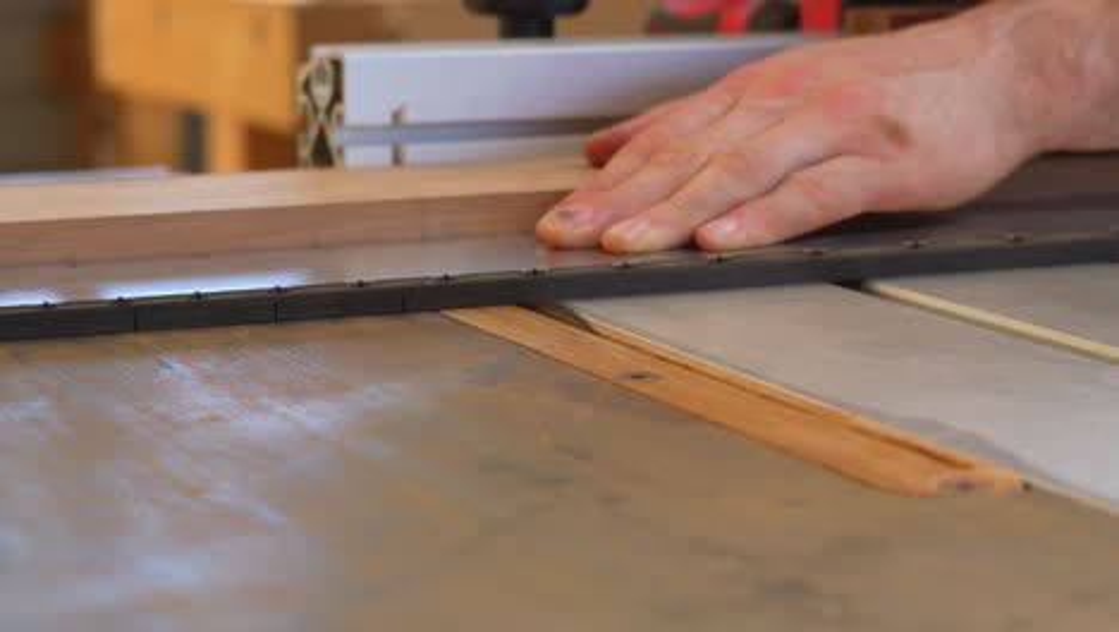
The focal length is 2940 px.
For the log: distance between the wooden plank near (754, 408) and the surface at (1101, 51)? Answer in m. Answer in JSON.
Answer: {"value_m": 0.423}
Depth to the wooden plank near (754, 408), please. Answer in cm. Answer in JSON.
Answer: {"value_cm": 89.8}
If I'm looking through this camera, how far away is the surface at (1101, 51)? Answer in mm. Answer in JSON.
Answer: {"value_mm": 1257}
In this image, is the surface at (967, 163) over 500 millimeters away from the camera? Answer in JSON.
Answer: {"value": true}
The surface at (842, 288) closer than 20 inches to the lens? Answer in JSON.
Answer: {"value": false}
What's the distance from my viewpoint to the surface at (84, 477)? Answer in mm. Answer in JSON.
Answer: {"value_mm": 825}
